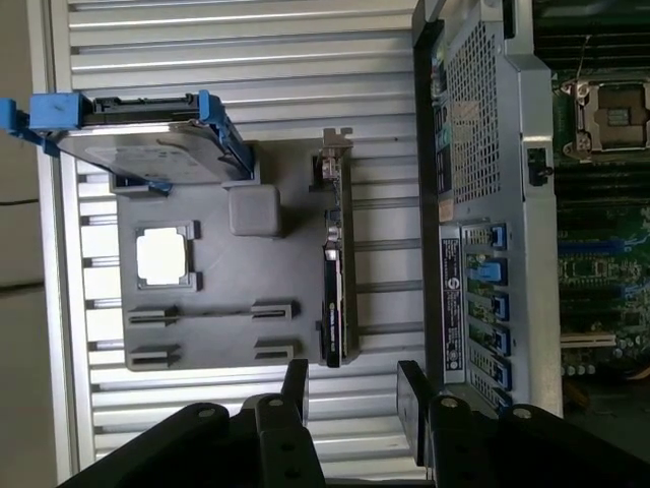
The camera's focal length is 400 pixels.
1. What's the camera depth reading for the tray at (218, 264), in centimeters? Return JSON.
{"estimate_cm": 36.8}
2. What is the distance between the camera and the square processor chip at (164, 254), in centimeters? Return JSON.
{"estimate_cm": 35.4}
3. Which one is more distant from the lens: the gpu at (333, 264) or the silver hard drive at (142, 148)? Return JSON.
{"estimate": "gpu"}
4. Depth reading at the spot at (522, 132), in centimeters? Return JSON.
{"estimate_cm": 20.5}
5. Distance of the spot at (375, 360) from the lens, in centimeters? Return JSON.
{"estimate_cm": 37.8}
